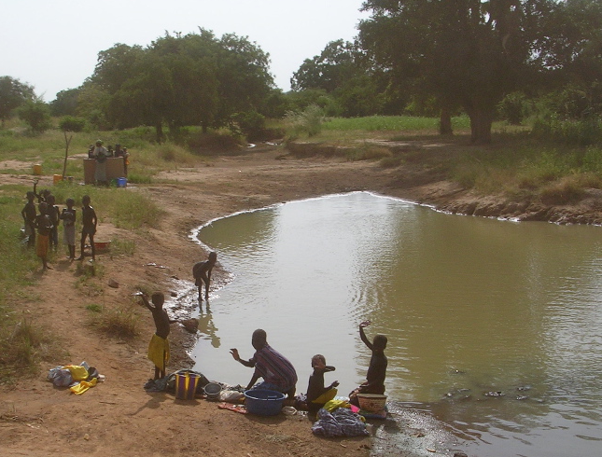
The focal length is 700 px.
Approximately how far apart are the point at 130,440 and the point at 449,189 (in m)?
20.8

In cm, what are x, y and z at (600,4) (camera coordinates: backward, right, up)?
(-3209, 1365, 1023)

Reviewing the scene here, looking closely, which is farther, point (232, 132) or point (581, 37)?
point (232, 132)

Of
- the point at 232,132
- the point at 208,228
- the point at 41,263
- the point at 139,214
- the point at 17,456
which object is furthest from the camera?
the point at 232,132

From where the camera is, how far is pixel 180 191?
24.8 m

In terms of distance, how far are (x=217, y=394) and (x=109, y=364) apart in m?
1.60

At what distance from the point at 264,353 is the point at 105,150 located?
16153 millimetres

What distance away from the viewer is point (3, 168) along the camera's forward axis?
25.7 metres

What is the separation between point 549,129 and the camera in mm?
30319

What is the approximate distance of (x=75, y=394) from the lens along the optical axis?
7605mm

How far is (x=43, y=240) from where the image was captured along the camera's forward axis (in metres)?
11.6

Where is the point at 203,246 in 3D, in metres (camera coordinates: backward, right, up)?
(-17.97, -2.50, -0.46)

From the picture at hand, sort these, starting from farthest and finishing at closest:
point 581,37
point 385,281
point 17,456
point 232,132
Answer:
point 232,132 → point 581,37 → point 385,281 → point 17,456

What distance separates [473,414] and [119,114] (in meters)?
35.4

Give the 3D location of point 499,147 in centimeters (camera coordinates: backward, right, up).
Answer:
(-3075, 869, 353)

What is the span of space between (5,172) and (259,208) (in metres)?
8.68

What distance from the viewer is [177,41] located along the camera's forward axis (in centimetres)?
4965

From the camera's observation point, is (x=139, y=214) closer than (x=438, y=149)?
Yes

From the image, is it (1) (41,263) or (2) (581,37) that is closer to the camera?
(1) (41,263)

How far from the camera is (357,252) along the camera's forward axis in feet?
58.0

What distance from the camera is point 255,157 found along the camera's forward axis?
4031 cm

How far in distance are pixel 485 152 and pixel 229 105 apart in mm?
23952

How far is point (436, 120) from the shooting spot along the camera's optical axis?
4998cm
